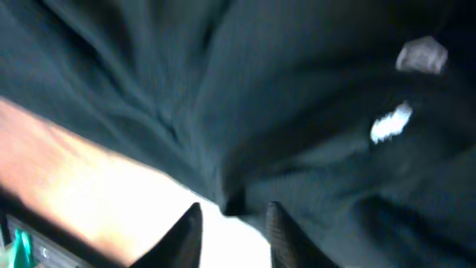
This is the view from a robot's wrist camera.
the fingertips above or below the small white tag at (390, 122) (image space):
below
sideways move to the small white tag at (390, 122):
8.9 cm right
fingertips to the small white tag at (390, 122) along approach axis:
5.6 cm
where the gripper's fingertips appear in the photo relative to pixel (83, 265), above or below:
above
